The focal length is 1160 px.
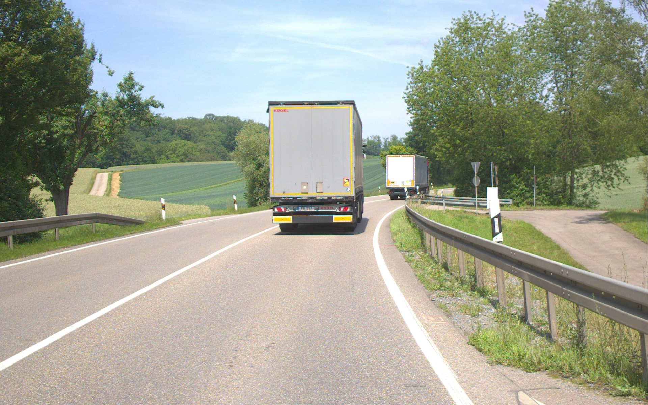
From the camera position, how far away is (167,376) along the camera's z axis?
921 cm

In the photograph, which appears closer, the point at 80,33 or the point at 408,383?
the point at 408,383

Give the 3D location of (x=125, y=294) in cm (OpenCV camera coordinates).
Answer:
(-275, 134, 1618)

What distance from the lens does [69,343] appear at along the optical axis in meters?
11.2

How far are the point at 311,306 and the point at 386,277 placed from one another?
4.86 meters

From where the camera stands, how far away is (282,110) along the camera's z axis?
110 ft

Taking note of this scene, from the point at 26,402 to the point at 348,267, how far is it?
13283 millimetres

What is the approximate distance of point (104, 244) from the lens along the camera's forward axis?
29821mm

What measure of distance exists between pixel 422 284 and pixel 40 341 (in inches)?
302

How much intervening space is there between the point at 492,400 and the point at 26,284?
1155 cm

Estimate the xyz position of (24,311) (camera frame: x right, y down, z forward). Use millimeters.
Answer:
(-3658, 1382, 14229)

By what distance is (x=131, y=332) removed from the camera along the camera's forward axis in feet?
39.2

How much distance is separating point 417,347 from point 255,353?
153cm

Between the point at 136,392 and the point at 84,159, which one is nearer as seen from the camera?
the point at 136,392

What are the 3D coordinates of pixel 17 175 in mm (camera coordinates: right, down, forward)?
(-8574, -636, 32542)

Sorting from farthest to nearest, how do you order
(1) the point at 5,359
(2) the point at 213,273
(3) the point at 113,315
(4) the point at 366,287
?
1. (2) the point at 213,273
2. (4) the point at 366,287
3. (3) the point at 113,315
4. (1) the point at 5,359

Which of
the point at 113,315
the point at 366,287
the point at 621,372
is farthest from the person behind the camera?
the point at 366,287

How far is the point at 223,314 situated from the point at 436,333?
9.66ft

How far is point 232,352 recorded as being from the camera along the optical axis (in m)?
10.5

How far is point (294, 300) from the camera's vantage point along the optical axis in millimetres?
15167

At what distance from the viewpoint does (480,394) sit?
845cm

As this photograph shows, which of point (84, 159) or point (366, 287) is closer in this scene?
point (366, 287)

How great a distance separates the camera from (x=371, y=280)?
60.3 ft
